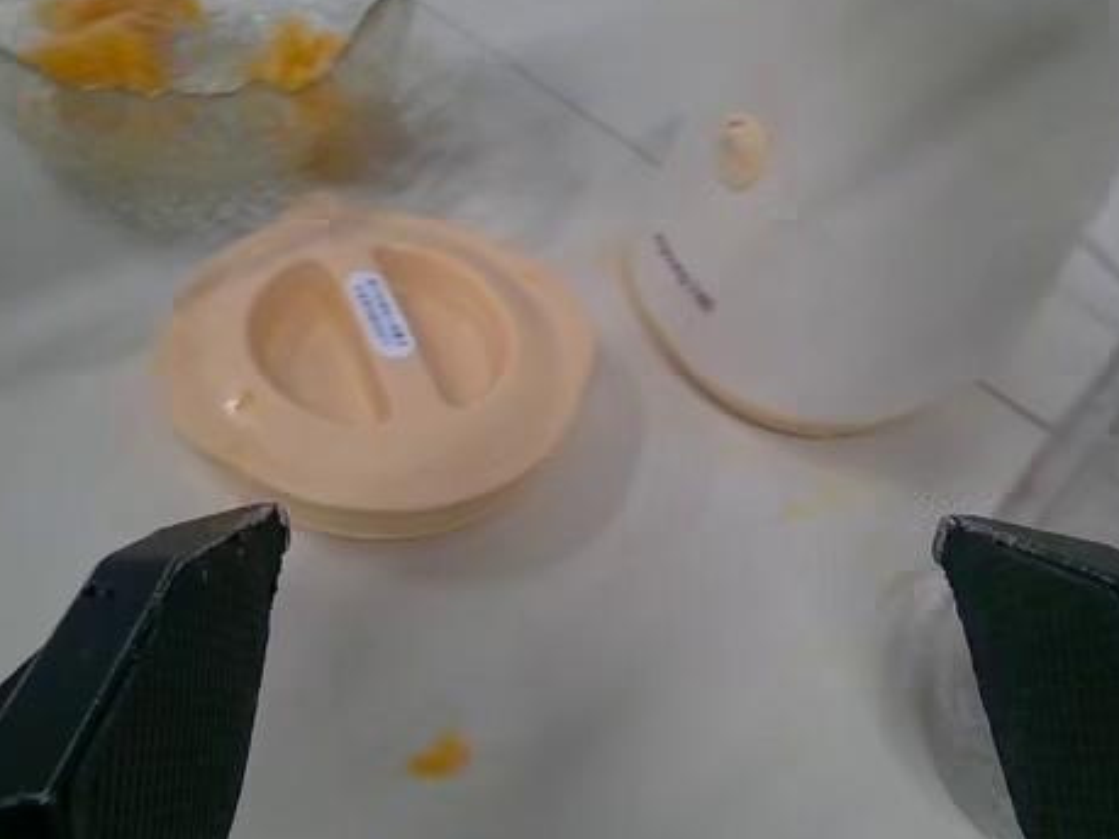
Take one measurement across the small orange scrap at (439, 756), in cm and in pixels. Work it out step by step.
Physical span ≈ 1.6 cm
Edge pixels: (408, 756), (469, 756)
Span in the image = 469 − 408 = 61 px
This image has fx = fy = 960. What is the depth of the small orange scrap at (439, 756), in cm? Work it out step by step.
Distance = focal length × physical span ÷ span in the image = 960 × 1.6 ÷ 61 = 25.2 cm
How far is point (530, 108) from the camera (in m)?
0.440
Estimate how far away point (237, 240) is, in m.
0.355
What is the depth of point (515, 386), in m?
0.303
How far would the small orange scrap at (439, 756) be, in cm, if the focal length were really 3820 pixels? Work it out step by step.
Distance = focal length × physical span ÷ span in the image = 3820 × 1.6 ÷ 61 = 100.2 cm
